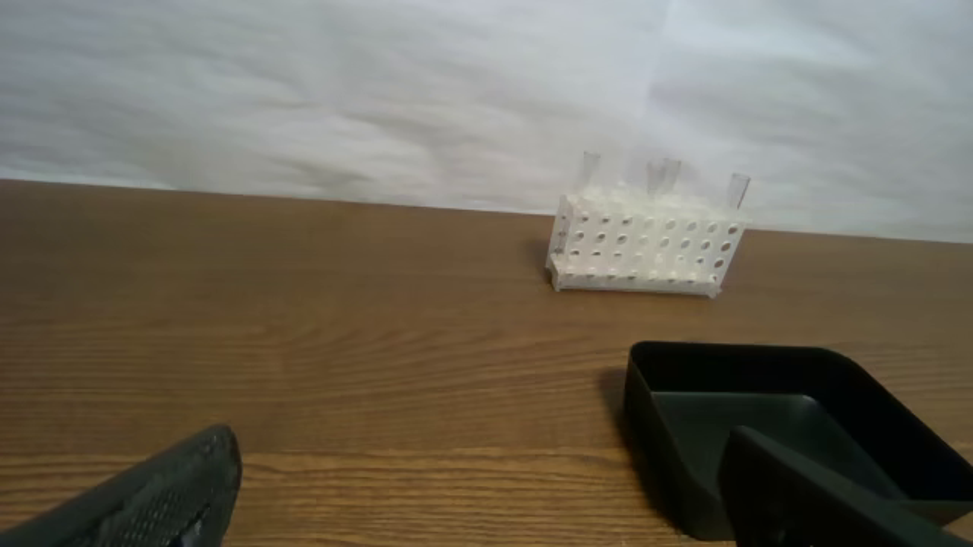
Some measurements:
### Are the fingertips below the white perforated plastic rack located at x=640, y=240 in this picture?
Yes.

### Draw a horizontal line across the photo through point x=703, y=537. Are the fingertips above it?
Yes.

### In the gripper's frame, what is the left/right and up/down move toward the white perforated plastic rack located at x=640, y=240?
0.145 metres to the right, 0.103 metres down.

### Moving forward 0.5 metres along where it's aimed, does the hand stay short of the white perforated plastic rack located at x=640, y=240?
No.

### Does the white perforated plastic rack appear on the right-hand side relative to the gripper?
Yes.

